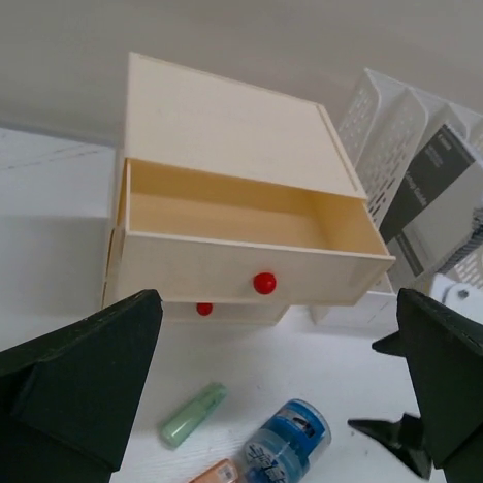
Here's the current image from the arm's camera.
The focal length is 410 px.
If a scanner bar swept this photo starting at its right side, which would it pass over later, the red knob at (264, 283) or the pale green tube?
the pale green tube
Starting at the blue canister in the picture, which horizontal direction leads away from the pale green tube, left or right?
right
